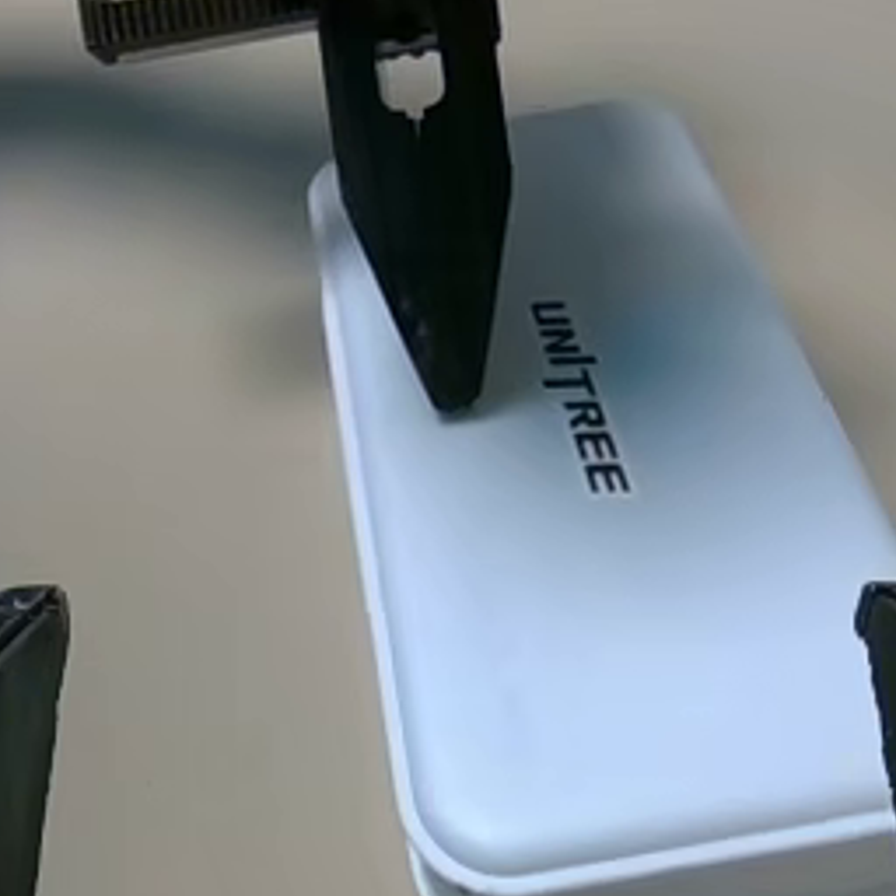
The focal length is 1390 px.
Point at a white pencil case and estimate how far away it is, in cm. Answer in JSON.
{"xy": [642, 733], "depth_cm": 20.7}
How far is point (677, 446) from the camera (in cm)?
24.6
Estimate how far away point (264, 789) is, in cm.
23.4
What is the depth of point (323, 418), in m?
0.296
